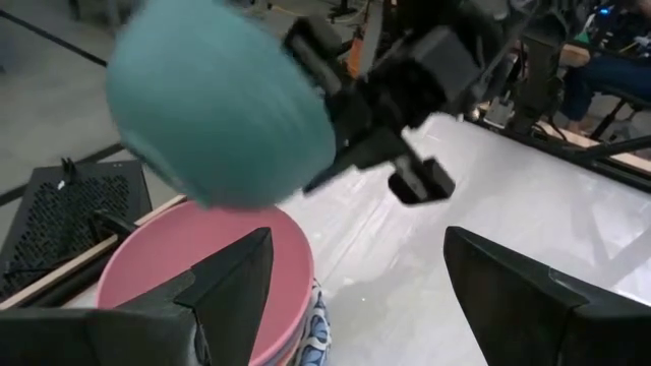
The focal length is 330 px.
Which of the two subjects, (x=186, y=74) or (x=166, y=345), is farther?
(x=186, y=74)

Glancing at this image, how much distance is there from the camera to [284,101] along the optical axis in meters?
0.149

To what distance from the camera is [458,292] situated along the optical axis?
0.098m

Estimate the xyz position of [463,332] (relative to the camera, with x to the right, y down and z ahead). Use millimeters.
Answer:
(159, 173, 386)

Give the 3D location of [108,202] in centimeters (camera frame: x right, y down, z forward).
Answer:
(-47.7, 3.6, 70.9)

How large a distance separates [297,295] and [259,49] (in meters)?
0.165

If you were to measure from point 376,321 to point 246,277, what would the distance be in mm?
337

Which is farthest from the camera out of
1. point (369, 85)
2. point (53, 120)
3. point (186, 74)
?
point (53, 120)

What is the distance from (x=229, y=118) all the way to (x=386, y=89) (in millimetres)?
124

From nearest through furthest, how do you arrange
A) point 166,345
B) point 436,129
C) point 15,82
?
point 166,345, point 436,129, point 15,82

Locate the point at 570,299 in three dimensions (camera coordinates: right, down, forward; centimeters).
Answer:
(4.5, 2.1, 6.1)

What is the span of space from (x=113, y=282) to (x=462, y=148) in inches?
26.14

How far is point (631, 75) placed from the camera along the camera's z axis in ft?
5.895

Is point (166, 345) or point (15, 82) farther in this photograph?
point (15, 82)

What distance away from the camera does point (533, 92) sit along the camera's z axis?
70.6cm

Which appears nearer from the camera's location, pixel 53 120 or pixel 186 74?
pixel 186 74

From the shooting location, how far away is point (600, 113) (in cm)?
204.3

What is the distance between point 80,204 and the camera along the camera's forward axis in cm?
69.5

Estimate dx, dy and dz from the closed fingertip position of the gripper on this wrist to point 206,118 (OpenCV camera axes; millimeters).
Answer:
(-62, -48, 32)

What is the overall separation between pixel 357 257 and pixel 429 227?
0.456ft

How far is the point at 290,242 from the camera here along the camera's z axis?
25.9 centimetres

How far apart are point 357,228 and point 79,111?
6.047 feet

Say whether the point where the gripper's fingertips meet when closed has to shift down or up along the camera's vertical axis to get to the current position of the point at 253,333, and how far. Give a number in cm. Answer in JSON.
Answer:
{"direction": "down", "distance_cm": 2.1}

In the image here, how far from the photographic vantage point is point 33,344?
3.7 cm

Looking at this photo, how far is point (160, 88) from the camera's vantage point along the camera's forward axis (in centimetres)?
14.0

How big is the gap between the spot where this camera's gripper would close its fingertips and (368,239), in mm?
371

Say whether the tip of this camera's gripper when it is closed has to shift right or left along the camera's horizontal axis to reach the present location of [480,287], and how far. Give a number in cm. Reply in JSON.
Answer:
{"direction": "right", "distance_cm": 3.0}
